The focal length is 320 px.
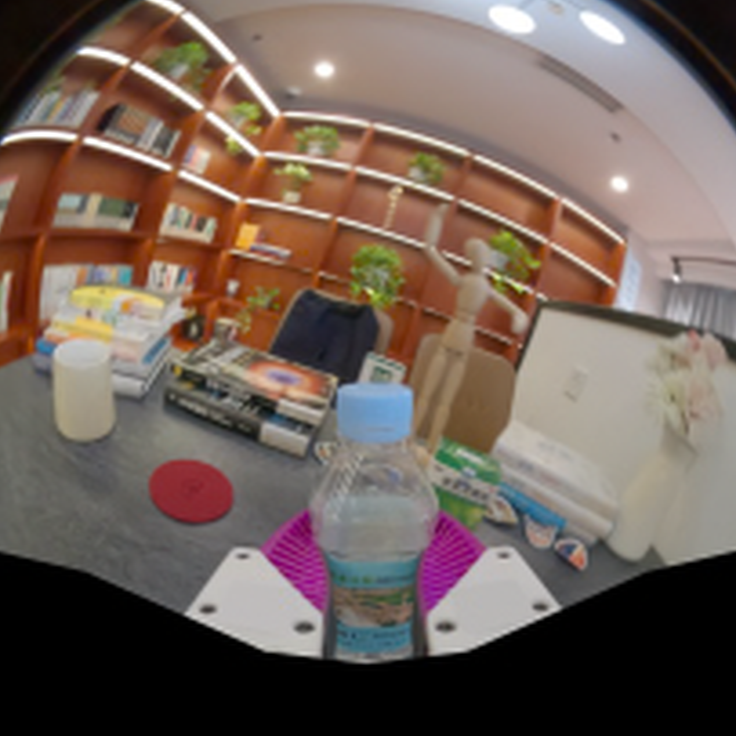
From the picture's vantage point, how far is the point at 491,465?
339 millimetres

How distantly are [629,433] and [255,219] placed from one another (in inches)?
106.11

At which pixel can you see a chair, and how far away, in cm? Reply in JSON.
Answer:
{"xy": [324, 331], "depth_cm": 101.0}

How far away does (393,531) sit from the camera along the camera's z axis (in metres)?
0.094

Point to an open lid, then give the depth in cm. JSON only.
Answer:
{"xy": [614, 389], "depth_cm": 63.7}

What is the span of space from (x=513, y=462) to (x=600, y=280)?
2.631m

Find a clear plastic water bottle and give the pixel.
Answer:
(378, 523)

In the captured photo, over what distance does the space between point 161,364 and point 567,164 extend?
2.584 metres

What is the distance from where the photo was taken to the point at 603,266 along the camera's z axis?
206.9 cm

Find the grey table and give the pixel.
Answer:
(70, 498)

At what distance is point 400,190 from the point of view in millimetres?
2047

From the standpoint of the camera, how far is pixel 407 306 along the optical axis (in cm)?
232.7

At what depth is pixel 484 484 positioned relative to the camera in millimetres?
308

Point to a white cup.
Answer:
[88,393]

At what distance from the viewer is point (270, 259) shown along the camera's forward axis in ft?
7.374

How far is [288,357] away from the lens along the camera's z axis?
40.48 inches

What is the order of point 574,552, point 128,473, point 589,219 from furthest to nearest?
point 589,219
point 574,552
point 128,473

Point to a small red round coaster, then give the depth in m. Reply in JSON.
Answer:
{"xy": [193, 491], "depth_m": 0.249}

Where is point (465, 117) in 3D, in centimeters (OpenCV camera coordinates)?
(69.2, -178.5, 162.0)

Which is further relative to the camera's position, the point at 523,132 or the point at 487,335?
the point at 487,335

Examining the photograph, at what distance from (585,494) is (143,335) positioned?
0.670m

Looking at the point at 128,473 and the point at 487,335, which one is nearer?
the point at 128,473

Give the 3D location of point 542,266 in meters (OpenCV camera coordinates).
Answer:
(1.301, -0.769, 2.029)
